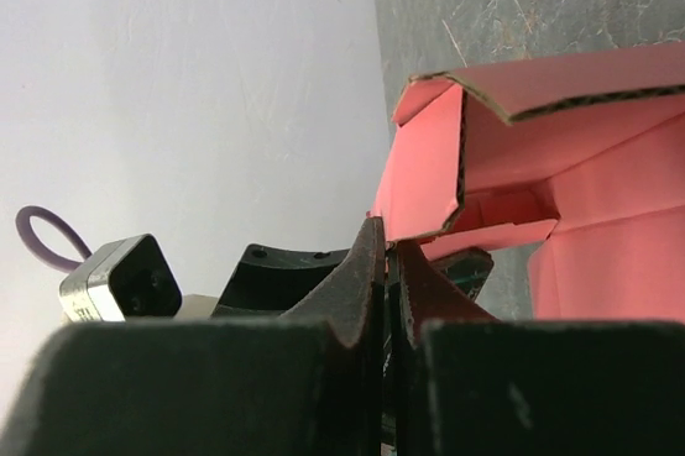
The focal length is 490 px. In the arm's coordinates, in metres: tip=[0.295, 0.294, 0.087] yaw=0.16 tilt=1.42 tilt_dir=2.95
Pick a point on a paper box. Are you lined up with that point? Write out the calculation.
Paper box: at (641, 158)
Going straight down, the gripper lands at: (612, 206)
Gap right in the image ≈ 0.005 m
Gap up in the image ≈ 0.021 m
Image right, in the arm's axes = (cos(yaw), sin(yaw)) = (cos(0.16), sin(0.16)) = (0.987, 0.159)
Image up, in the arm's axes = (-sin(yaw), cos(yaw)) = (-0.159, 0.987)
Move = gap right * image right + gap up * image up = 0.005 * (0.987, 0.159) + 0.021 * (-0.159, 0.987) = (0.002, 0.022) m
Goal = tip + move = (0.295, 0.294) + (0.002, 0.022) = (0.297, 0.316) m
Length of the move = sqrt(0.002^2 + 0.022^2) = 0.022 m
Lined up (within 0.02 m)? 0.022 >= 0.02, so no
